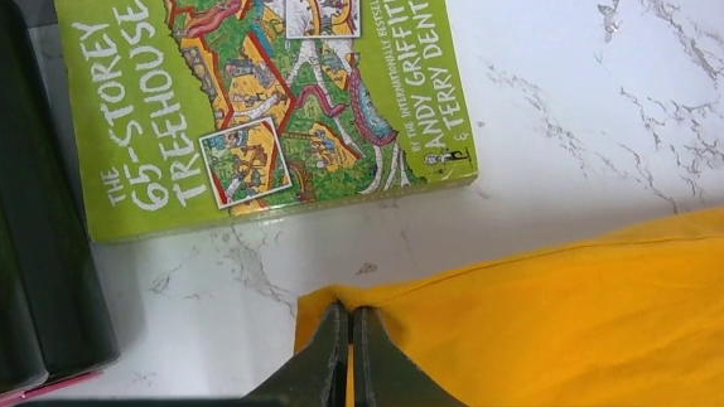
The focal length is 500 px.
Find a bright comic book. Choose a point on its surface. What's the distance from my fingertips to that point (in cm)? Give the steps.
Where the fingertips would meet: pixel (352, 313), depth ~ 14.9 cm
Bright comic book: pixel (251, 91), depth ~ 25.2 cm
Ahead = object depth - fingertip depth = 25.2 - 14.9 = 10.3 cm
Right of the fingertips ~ -5.2 cm
Down from the fingertips ~ -10.0 cm
Total distance = sqrt(ahead**2 + right**2 + down**2) = sqrt(10.3**2 + (-5.2)**2 + (-10.0)**2) = 15.3 cm
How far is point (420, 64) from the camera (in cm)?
25.4
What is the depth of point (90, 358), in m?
0.216
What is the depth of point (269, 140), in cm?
24.9
